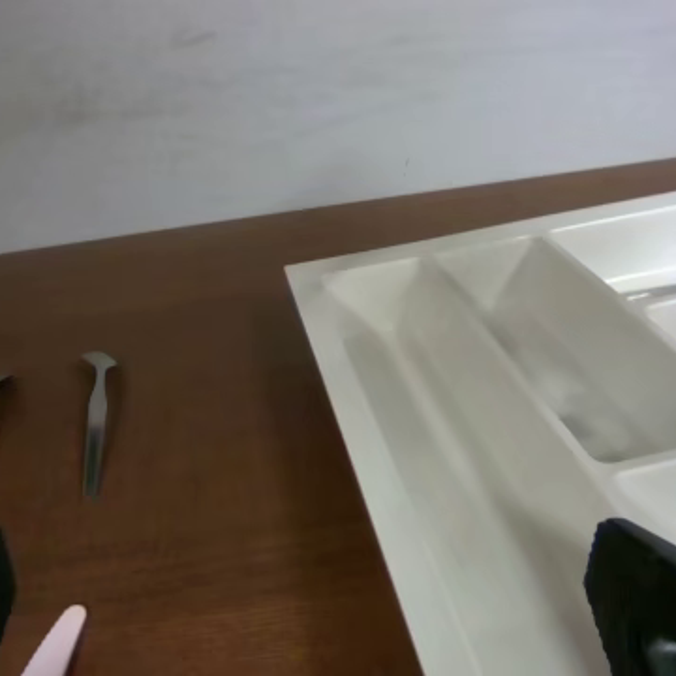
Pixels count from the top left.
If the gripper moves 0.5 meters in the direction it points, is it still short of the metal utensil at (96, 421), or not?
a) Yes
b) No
b
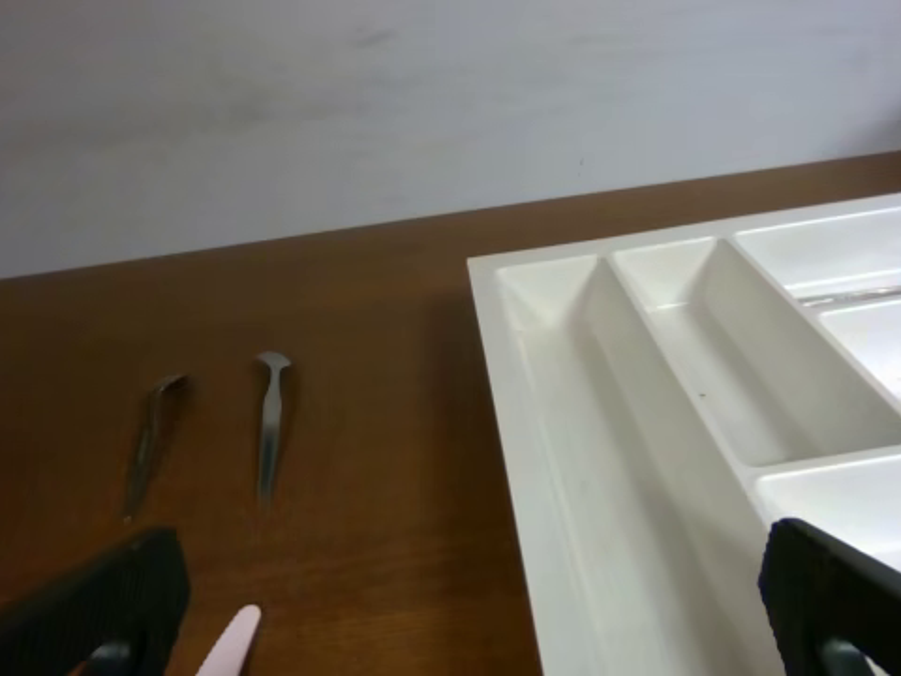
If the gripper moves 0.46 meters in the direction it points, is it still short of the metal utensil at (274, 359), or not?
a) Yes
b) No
b
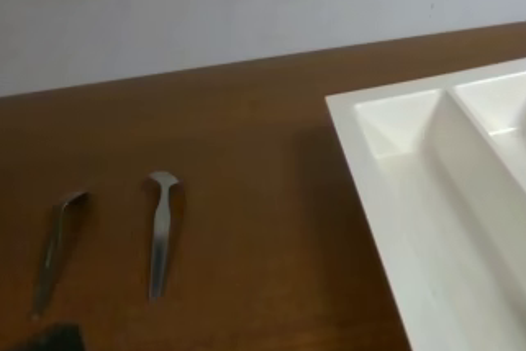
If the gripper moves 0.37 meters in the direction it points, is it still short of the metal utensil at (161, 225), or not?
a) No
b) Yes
a
